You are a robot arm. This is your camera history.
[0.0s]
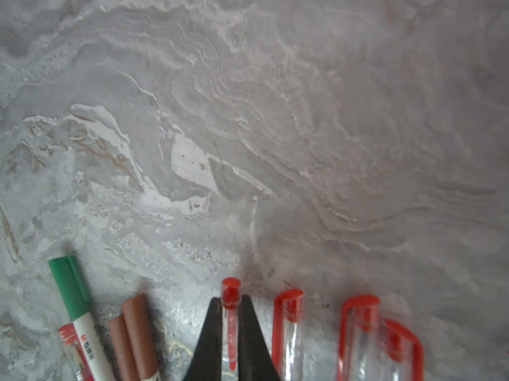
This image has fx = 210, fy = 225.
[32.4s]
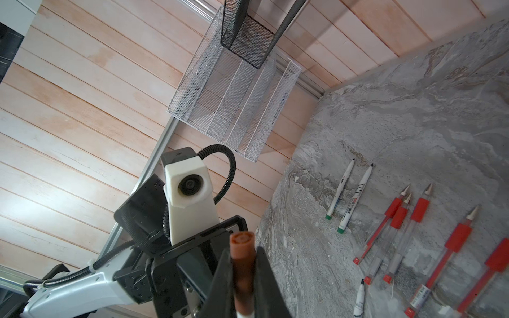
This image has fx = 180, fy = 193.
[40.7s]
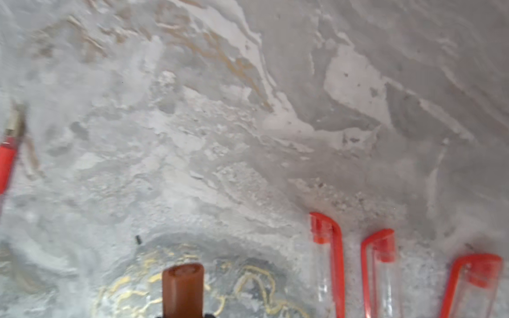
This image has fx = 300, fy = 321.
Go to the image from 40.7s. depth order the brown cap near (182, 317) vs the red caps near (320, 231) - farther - the red caps
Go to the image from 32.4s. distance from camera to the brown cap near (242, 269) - 8 centimeters
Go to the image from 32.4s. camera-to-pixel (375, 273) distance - 25 centimeters
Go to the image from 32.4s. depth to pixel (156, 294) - 15 centimeters
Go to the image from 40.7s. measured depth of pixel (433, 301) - 14 centimeters
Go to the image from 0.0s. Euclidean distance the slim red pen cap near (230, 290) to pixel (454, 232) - 9 centimeters
